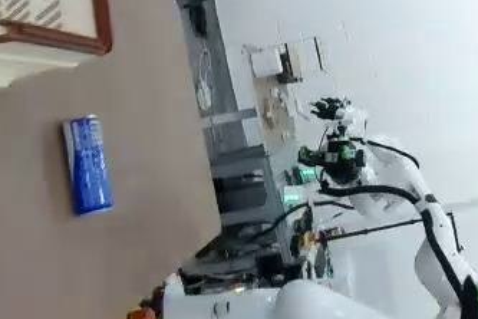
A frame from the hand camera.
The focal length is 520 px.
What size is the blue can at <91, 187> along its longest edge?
Approximately 13 cm
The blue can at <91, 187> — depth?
Approximately 67 cm
